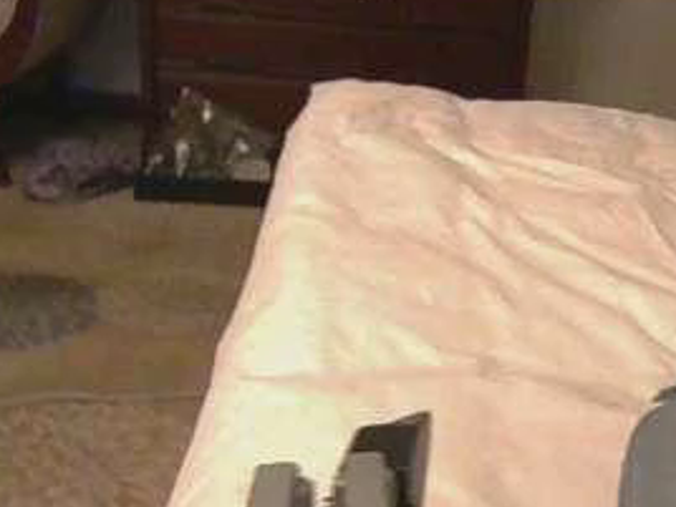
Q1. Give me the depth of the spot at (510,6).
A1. 117.3in

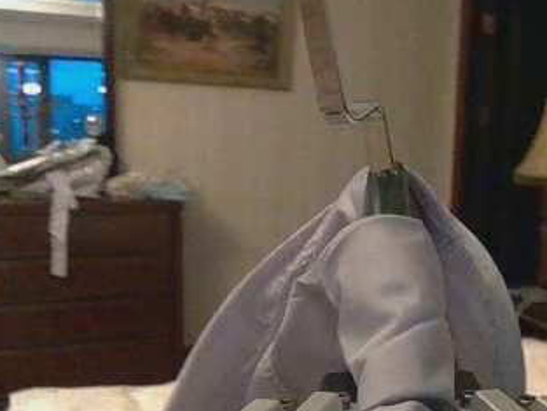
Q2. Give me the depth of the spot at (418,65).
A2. 149.1in

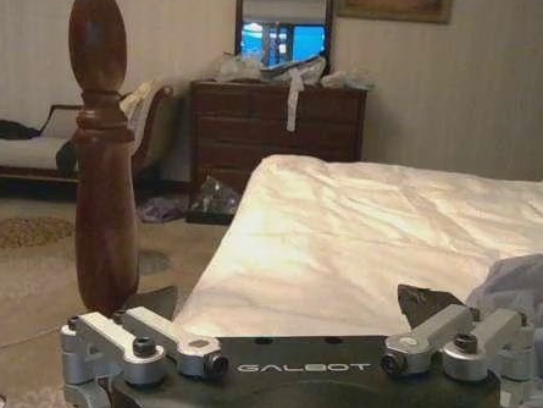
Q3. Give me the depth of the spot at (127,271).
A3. 30.0in

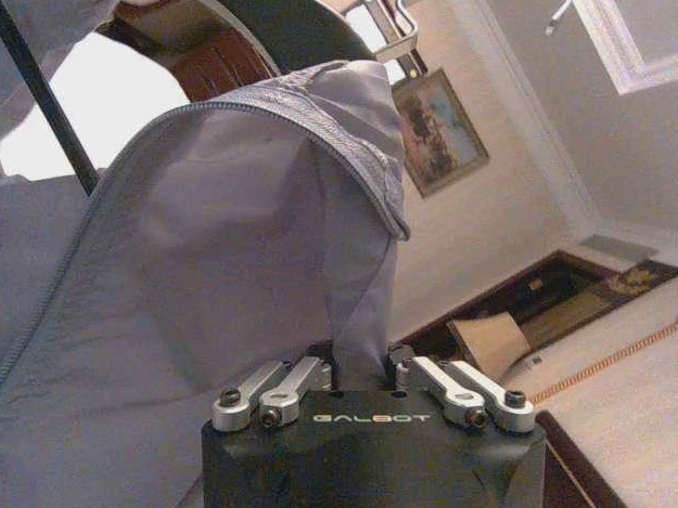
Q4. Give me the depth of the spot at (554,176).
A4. 137.7in

